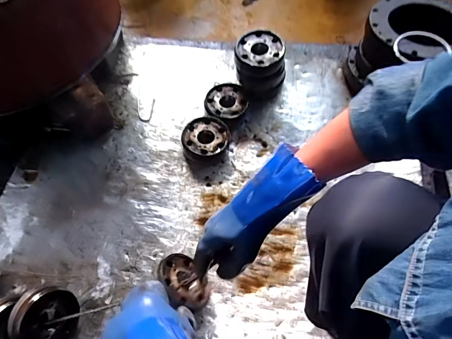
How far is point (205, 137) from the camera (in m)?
0.805
